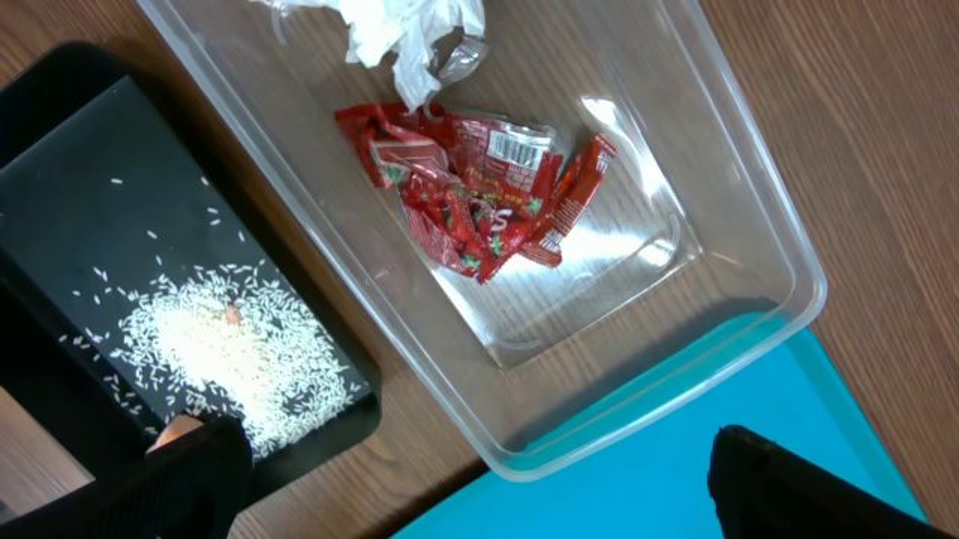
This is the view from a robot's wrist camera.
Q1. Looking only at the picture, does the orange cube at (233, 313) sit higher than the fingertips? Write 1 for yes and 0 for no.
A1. 1

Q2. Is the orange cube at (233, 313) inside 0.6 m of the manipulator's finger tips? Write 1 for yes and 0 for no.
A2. 1

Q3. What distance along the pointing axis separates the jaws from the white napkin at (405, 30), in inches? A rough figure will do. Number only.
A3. 8

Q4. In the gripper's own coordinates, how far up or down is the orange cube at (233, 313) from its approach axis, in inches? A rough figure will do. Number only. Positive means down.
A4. 4

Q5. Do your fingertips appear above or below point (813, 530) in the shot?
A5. above

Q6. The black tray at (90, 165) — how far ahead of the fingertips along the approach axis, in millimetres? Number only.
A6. 223

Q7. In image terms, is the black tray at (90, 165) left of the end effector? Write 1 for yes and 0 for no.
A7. 1

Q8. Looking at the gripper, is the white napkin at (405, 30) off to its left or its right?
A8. left

